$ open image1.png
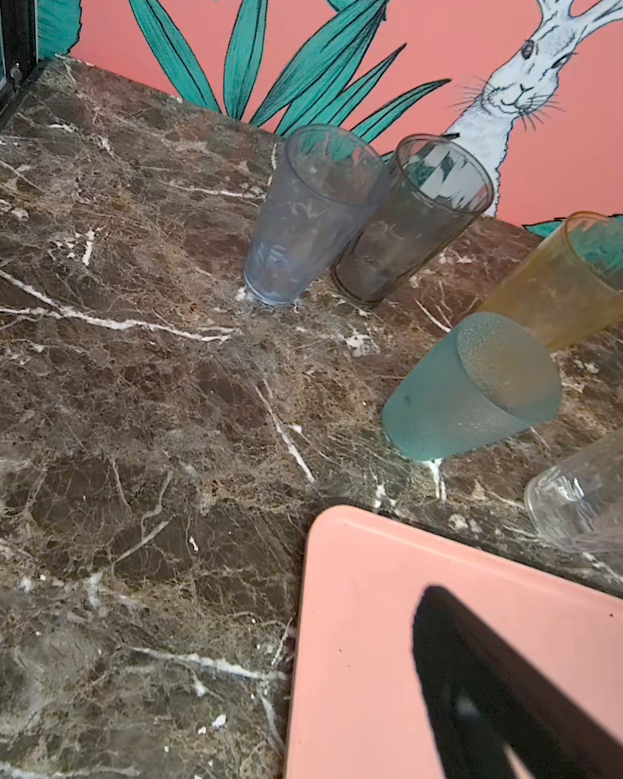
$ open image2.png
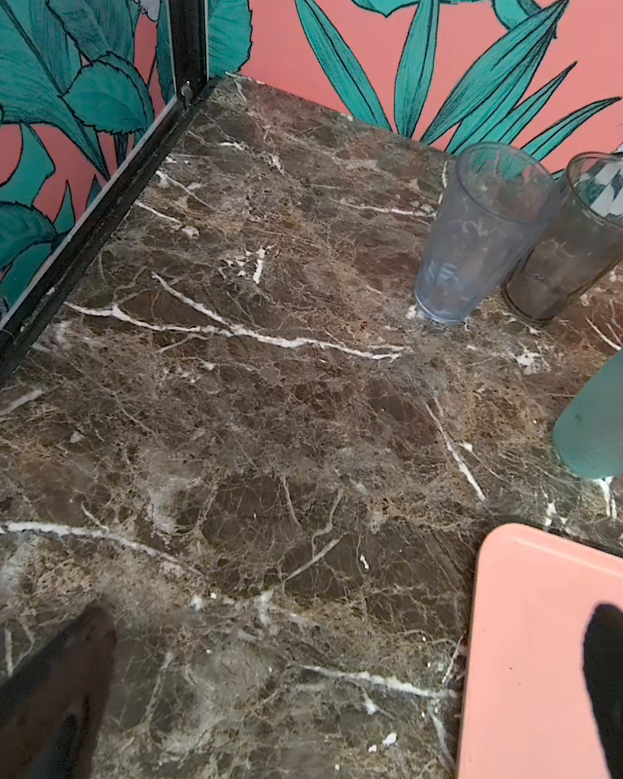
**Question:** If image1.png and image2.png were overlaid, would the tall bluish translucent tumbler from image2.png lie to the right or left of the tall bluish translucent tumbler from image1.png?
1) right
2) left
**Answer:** 1)

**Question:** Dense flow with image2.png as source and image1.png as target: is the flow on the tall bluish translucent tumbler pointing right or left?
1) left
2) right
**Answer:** 1)

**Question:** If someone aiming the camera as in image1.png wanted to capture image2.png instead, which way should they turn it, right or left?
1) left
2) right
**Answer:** 1)

